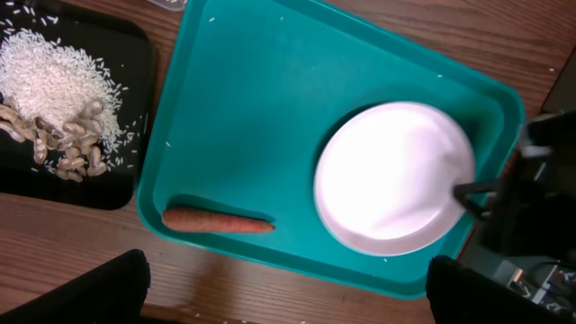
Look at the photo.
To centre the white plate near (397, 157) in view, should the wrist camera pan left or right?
right

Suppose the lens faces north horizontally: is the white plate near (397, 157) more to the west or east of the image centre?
east

